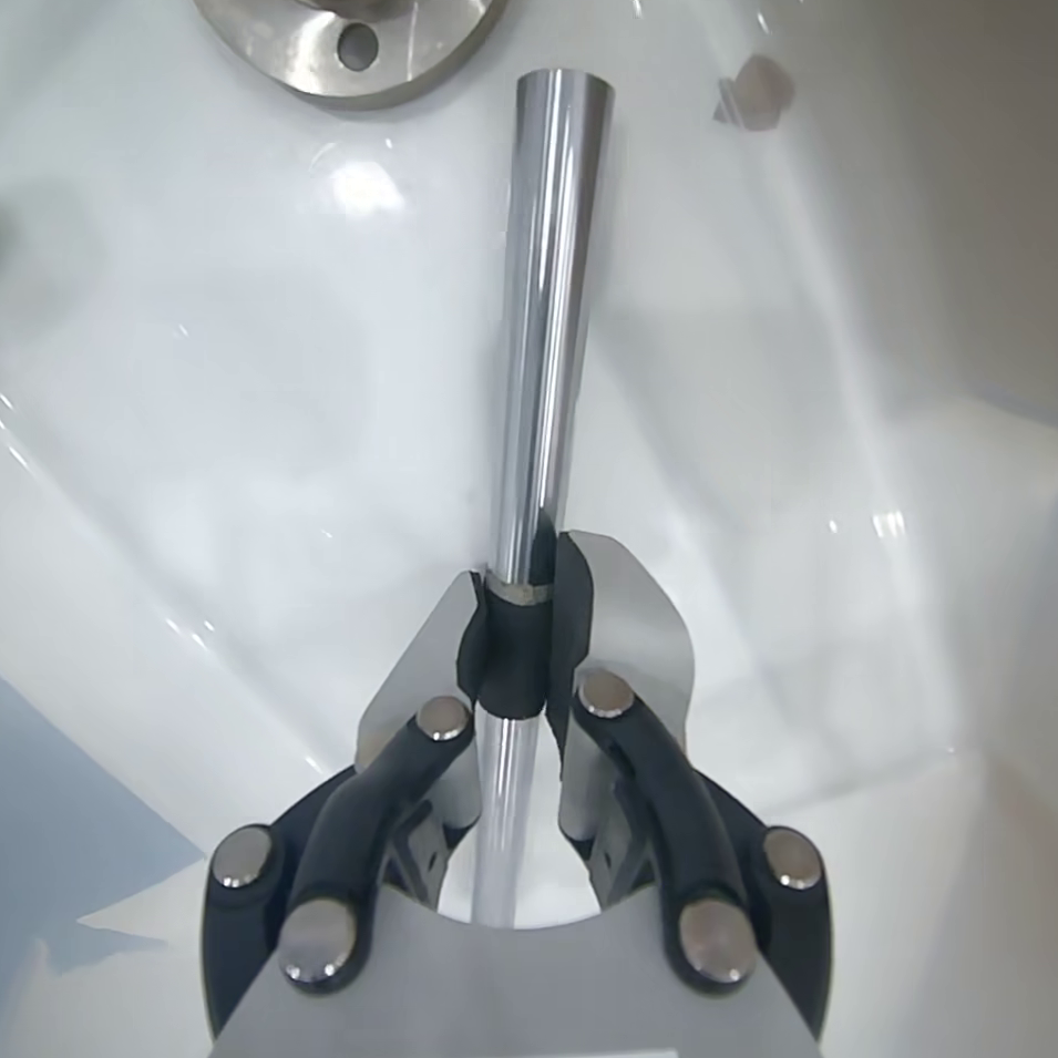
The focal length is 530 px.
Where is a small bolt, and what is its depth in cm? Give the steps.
Location: (751, 90)
Opposite edges: (743, 130), (766, 56)
Size in the image = √((766 − 743)² + (130 − 56)²) = 77 px
Actual size ≈ 1.2 cm
Depth = focal length × actual size / size in the image = 530 × 1.2 / 77 = 8.3 cm
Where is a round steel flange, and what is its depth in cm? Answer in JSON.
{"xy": [355, 19], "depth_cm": 7.9}
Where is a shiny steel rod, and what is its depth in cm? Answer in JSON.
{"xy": [543, 329], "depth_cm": 9.5}
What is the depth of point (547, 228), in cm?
8.8
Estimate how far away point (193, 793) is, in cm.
16.1
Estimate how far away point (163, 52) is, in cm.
8.2
